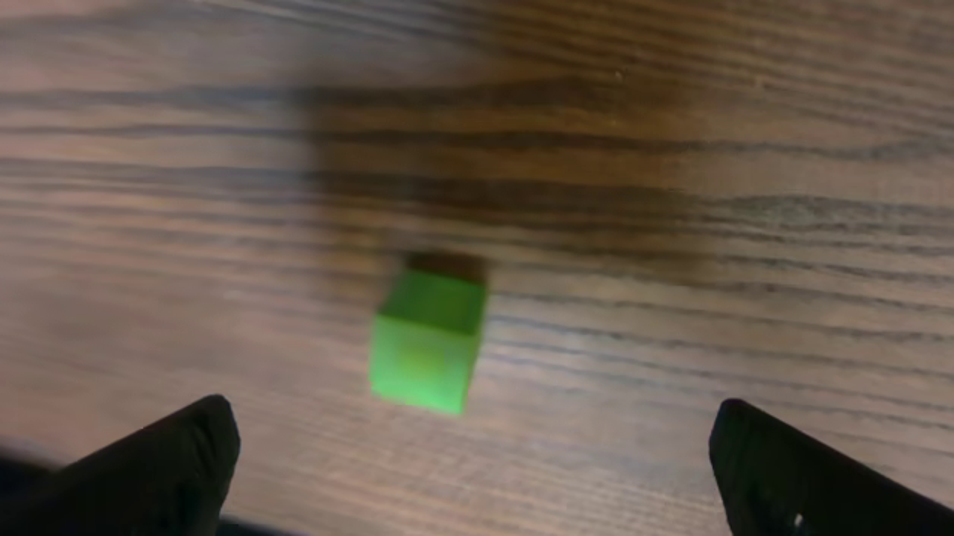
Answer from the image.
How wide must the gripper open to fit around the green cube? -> Roughly 1.0 inches
